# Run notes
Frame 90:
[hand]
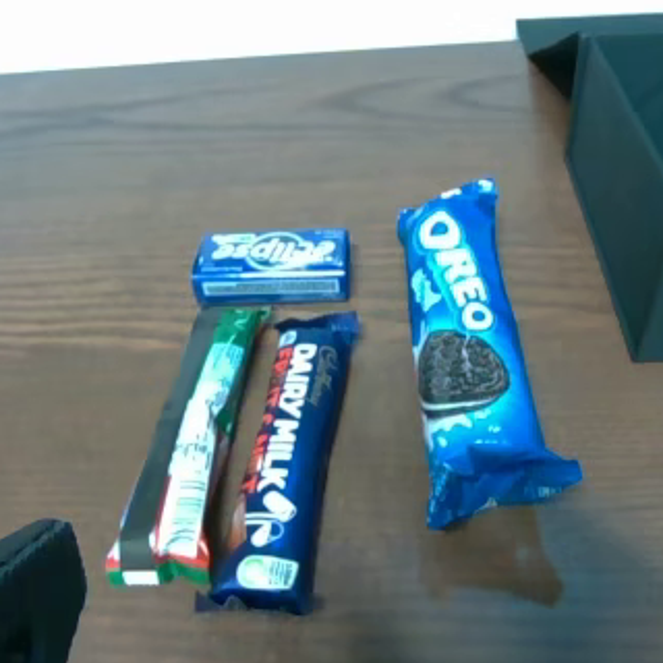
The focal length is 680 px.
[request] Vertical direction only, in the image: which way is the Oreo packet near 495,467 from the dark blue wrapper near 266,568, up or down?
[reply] up
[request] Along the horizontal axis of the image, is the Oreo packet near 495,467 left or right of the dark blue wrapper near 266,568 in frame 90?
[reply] right
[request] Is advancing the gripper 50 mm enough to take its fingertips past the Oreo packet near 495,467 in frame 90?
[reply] no
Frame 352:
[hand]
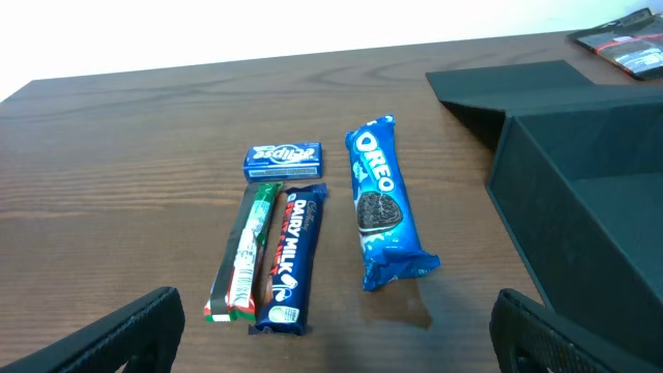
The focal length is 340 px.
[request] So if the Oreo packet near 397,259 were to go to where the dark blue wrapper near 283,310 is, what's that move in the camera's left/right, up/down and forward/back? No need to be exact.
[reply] left: 77 mm, down: 34 mm, back: 4 mm
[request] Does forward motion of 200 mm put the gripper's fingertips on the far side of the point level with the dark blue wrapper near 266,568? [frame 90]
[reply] yes
